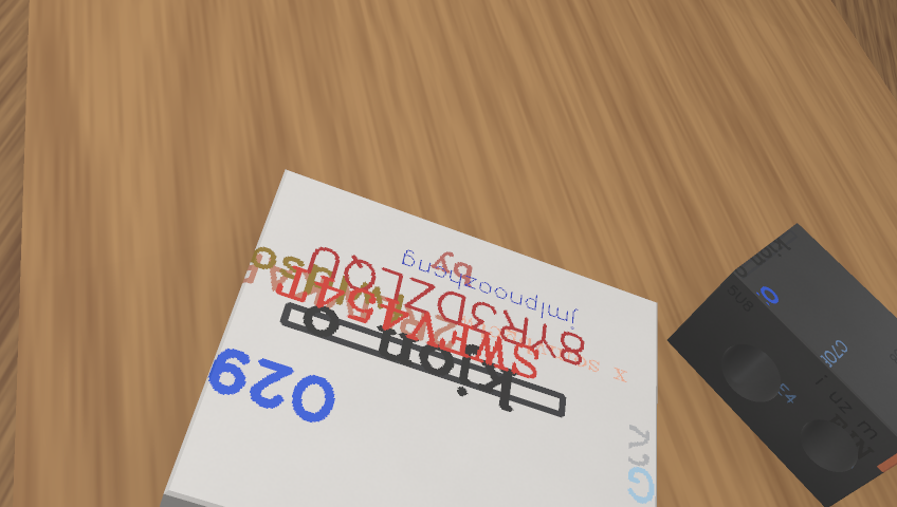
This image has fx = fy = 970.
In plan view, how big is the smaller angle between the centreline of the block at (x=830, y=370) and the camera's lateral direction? 47 degrees
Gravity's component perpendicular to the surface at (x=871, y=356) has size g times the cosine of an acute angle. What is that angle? 0 degrees
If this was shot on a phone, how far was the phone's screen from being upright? 47 degrees
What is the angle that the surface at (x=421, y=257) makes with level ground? 0 degrees
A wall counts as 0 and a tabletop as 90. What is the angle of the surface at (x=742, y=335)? 0 degrees
